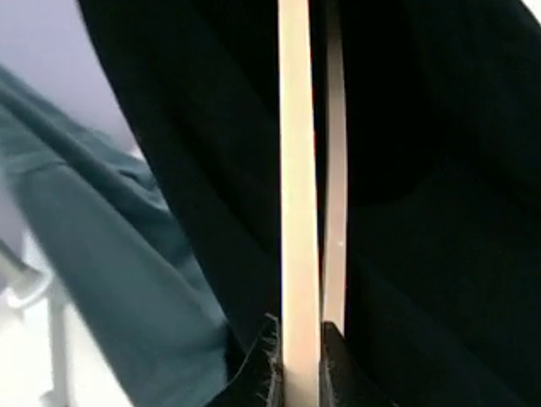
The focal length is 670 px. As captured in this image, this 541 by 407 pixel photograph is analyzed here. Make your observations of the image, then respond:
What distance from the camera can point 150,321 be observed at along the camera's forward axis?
1.374 ft

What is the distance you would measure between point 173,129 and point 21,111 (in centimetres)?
22.0

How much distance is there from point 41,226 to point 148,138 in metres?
0.20

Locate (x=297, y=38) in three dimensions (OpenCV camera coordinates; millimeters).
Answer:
(6, -36, 148)

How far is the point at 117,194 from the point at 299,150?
30.7cm

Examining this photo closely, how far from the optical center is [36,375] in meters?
0.57

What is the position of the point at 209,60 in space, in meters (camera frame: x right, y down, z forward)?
(-0.018, -0.043, 0.208)

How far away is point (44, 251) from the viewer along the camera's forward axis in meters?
0.39

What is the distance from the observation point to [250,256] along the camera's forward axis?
0.20 metres

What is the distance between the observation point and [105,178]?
0.42 meters

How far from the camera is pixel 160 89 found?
20.4 centimetres

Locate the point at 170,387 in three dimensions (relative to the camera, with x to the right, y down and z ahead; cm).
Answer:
(-6.4, 11.9, 42.8)

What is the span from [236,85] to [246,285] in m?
0.06

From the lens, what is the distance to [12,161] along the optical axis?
37.2cm

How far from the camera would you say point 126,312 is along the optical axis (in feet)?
1.35

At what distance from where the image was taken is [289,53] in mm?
146

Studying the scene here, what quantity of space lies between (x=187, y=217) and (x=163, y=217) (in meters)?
0.27
